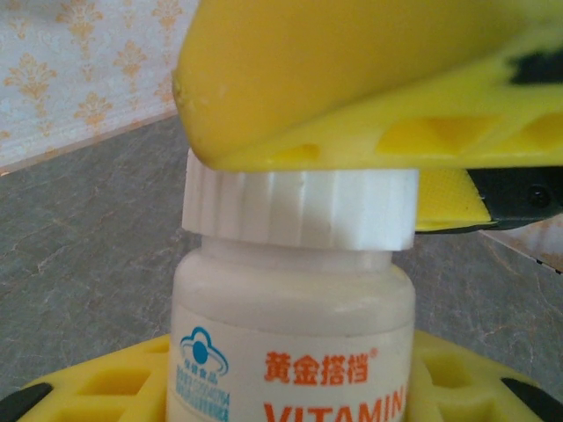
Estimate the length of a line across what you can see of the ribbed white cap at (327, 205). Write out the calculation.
Physical size ≈ 4.2 cm
Endpoints: (184, 193), (415, 213)
Apparent size = √((415 − 184)² + (213 − 193)²) = 232 px
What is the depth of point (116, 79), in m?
0.509
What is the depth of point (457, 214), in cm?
9.4
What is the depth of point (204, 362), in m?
0.055
